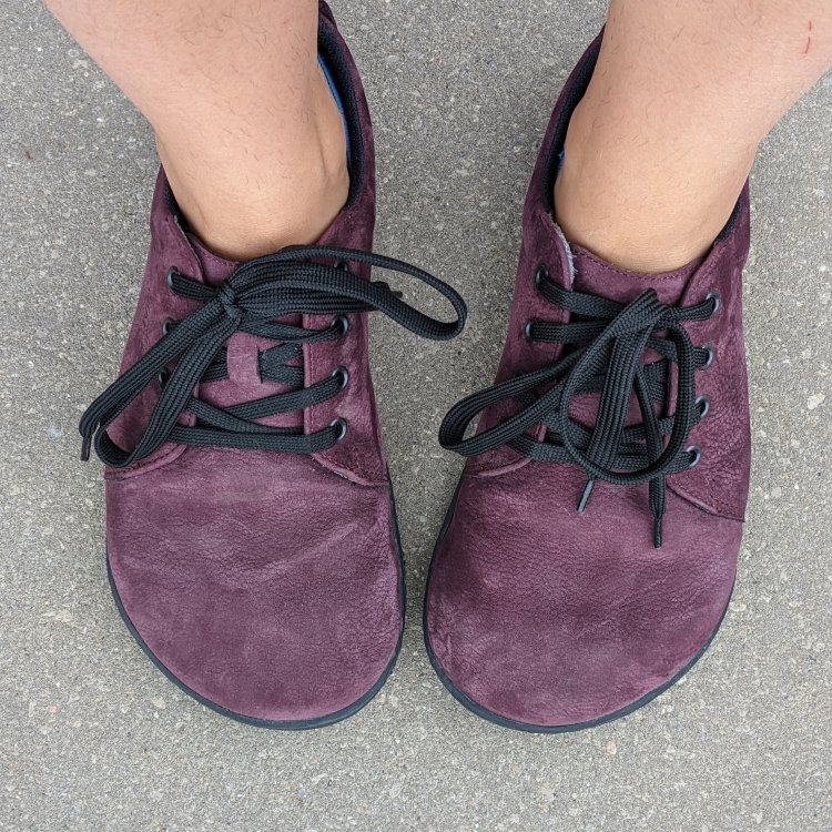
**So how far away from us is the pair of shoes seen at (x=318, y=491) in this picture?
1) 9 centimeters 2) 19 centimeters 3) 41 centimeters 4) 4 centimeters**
3

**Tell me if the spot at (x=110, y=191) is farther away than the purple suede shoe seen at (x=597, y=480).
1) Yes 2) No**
1

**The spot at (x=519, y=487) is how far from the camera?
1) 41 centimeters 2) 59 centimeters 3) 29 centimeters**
1

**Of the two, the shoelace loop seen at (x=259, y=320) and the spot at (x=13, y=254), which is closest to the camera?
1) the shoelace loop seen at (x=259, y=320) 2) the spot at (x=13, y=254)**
1

